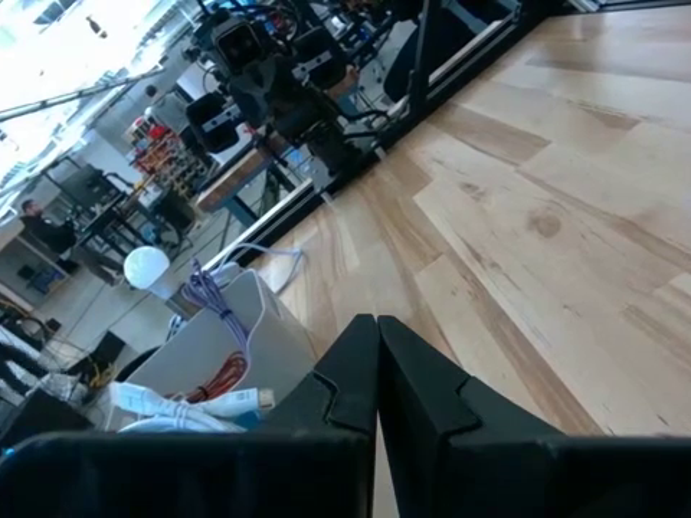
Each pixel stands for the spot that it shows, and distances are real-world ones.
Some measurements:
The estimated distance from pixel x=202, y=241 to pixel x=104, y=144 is 140 cm.
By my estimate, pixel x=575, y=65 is 52 cm from the camera.
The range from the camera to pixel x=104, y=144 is 455 cm.
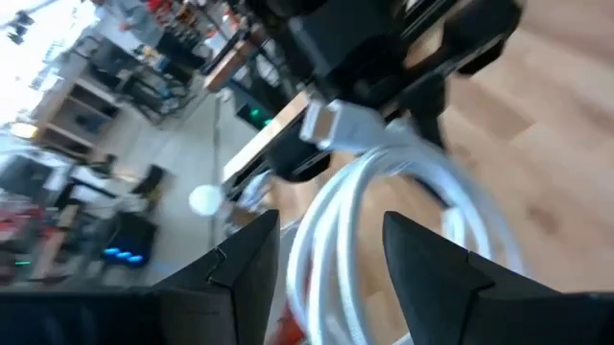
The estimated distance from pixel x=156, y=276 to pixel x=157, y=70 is 358 cm.
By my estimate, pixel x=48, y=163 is 349 cm from the camera.
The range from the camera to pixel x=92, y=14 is 451 cm.
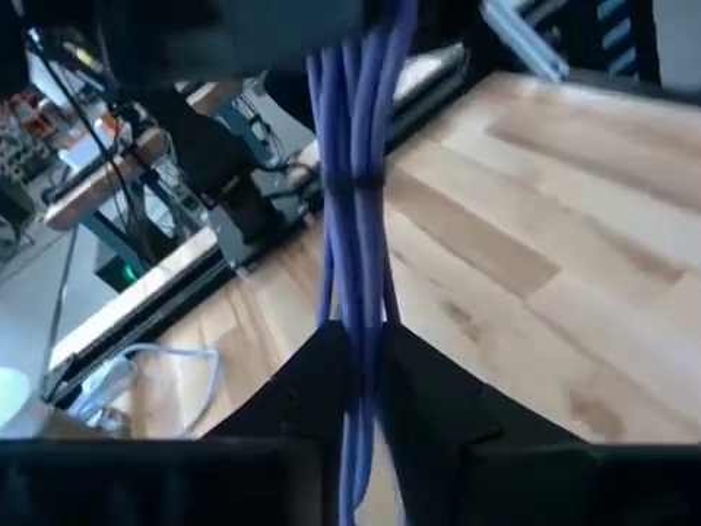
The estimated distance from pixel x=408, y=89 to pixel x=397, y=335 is 63 cm.
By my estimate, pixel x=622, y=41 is 67 cm from the camera.
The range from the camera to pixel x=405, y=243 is 49 cm.
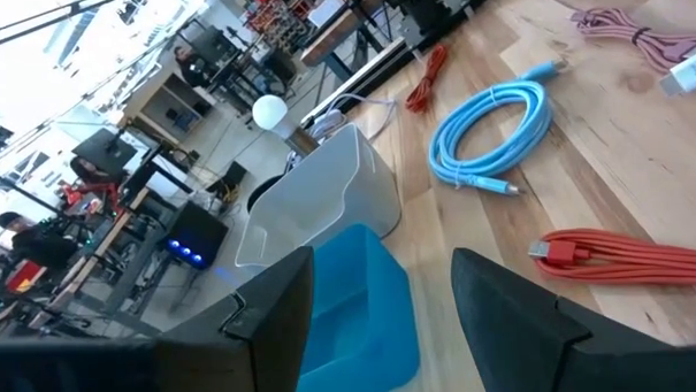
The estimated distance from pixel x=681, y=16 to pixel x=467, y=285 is 38 cm.
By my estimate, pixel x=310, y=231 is 55 cm from the camera.
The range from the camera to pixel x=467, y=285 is 9 cm.
